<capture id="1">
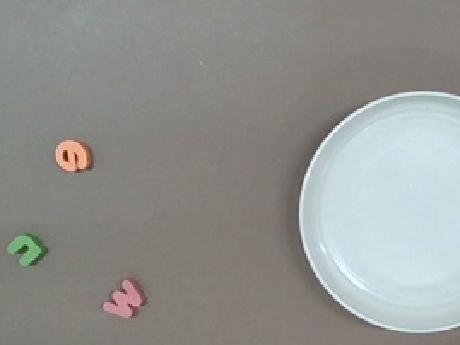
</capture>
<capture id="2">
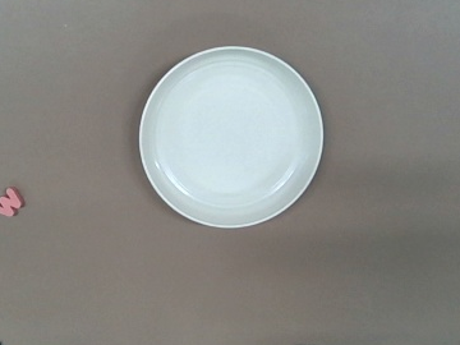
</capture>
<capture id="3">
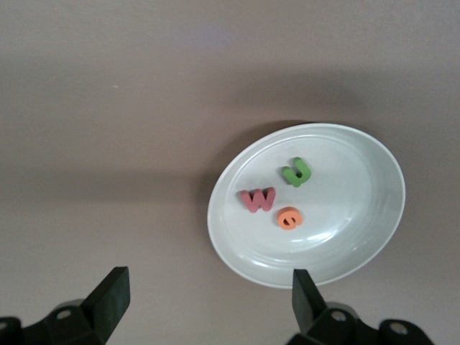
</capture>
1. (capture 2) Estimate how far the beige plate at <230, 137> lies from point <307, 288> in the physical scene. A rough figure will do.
21 cm
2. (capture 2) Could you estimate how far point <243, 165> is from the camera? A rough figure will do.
57 cm
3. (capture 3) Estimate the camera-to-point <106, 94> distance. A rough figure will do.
24 cm
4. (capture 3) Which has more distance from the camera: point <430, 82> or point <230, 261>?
point <230, 261>
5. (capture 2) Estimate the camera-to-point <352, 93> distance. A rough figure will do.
56 cm
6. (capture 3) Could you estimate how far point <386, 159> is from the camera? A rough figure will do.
26 cm
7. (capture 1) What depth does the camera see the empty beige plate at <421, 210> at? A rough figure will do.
54 cm
